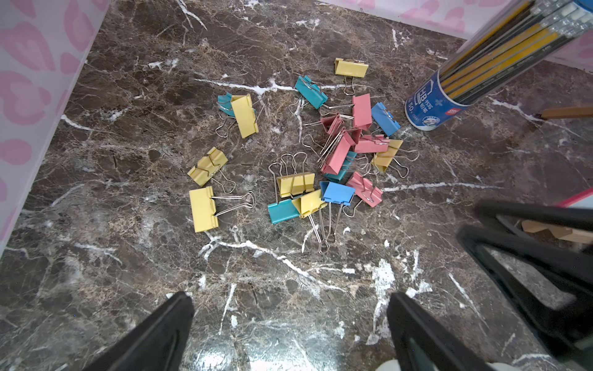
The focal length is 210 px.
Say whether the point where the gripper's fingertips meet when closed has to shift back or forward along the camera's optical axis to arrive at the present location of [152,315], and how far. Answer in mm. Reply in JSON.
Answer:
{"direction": "back", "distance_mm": 22}

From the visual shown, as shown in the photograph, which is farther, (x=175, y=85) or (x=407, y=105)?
(x=407, y=105)

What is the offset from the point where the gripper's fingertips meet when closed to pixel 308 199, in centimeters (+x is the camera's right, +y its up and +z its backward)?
(2.3, 3.2, -17.3)

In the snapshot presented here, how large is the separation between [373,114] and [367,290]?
249 millimetres

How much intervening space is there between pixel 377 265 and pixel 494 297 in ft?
0.602

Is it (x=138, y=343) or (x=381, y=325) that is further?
(x=381, y=325)

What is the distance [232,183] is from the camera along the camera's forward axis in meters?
0.292

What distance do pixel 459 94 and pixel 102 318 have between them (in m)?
0.509

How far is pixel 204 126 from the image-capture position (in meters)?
0.305

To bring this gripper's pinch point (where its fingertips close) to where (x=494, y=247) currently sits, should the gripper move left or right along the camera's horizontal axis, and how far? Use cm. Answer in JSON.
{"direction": "right", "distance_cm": 13.6}

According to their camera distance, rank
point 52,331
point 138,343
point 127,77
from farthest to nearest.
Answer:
1. point 127,77
2. point 52,331
3. point 138,343

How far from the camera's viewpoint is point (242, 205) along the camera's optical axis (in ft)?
0.932

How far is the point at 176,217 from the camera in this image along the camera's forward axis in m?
0.274

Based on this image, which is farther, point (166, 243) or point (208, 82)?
point (208, 82)

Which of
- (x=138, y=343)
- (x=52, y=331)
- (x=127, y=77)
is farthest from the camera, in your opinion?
(x=127, y=77)

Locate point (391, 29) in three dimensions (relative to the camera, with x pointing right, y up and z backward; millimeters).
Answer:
(191, 273, -389)

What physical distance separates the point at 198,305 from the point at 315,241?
0.541ft

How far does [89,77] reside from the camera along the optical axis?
30.1 centimetres

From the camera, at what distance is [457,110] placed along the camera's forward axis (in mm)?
293

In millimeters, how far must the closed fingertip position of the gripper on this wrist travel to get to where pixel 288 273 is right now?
190

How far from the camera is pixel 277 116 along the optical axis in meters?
0.323

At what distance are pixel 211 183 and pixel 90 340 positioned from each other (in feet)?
0.693

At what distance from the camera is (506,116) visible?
0.378 m

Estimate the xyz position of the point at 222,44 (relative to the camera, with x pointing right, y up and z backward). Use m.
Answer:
(-0.110, 0.214, -0.338)

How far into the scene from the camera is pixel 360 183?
29.7cm

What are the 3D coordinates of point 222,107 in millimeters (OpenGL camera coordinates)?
(-99, 106, -306)

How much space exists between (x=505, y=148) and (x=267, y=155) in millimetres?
415
